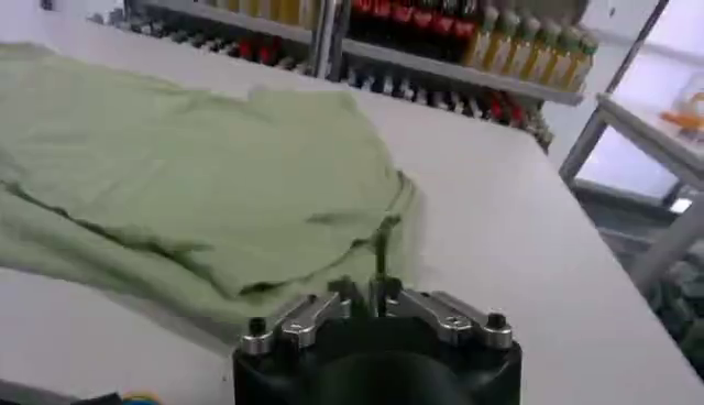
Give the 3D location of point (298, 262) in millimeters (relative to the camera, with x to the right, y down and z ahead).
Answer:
(-46, 42, 288)

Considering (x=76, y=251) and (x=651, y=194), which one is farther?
(x=651, y=194)

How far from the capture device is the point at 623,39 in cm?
168.2

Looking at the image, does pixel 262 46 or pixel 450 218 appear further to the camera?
pixel 262 46

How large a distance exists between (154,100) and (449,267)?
0.412 m

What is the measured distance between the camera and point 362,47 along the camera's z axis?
4.188 feet

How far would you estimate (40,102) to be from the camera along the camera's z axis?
15.96 inches

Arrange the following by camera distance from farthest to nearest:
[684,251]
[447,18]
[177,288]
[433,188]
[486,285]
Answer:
[447,18], [684,251], [433,188], [486,285], [177,288]

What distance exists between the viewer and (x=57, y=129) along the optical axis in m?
0.372

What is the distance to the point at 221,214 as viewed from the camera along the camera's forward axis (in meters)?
0.318

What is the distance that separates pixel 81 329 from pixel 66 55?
0.496 metres

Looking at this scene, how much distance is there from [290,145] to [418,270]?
8.80 inches

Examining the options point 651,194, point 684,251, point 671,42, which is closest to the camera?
point 684,251

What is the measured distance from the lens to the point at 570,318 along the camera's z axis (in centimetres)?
30.5

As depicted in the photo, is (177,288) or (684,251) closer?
(177,288)

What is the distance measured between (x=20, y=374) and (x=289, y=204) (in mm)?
215

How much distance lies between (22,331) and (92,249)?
0.062 meters

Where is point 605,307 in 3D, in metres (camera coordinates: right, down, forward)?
(0.225, 0.088, 0.326)

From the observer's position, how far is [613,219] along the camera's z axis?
7.072 feet

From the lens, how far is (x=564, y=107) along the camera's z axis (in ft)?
6.127

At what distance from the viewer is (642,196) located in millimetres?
2243

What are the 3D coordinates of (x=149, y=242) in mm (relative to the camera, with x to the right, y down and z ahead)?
(-154, 25, 269)

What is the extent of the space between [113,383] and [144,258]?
0.089 metres
